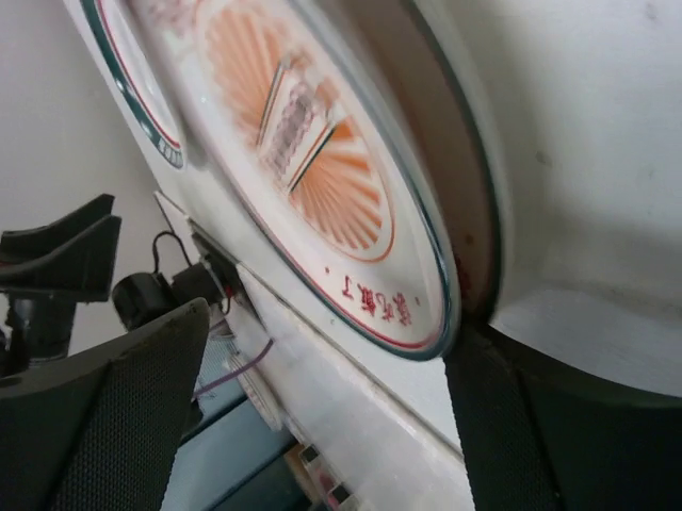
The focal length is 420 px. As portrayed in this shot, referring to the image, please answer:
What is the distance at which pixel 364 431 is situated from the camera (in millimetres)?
394

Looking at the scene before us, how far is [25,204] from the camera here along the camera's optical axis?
2.277 ft

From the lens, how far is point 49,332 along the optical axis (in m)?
0.44

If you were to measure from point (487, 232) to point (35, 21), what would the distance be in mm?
788

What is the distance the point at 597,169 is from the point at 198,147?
0.34m

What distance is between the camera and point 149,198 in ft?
2.65

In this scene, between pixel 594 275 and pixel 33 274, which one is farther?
pixel 33 274

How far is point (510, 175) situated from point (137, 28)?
312mm

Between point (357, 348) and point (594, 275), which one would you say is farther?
point (357, 348)

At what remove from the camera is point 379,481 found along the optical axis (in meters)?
0.47

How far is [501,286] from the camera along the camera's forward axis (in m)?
0.14

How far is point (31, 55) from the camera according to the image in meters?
0.63

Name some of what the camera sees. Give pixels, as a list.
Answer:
- orange sunburst plate (308,159)

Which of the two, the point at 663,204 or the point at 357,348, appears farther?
the point at 357,348

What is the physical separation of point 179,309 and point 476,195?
98mm

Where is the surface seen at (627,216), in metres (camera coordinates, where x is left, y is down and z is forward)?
(-0.062, -0.010, 0.089)

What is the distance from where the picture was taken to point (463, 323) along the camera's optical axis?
0.410ft

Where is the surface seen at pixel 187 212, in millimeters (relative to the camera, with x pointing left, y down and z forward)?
(230, -74, 620)
